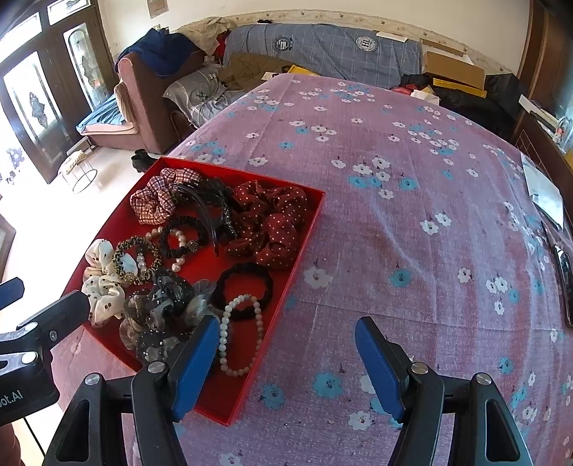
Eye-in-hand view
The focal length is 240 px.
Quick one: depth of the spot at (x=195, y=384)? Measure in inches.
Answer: 2.8 in
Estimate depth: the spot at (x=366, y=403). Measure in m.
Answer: 0.155 m
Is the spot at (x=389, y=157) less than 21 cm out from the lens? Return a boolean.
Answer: false
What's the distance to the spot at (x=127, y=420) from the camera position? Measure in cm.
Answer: 13.3 cm
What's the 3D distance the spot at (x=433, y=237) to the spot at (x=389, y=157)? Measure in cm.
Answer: 15.5 cm
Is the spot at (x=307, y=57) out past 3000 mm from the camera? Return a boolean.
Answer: false
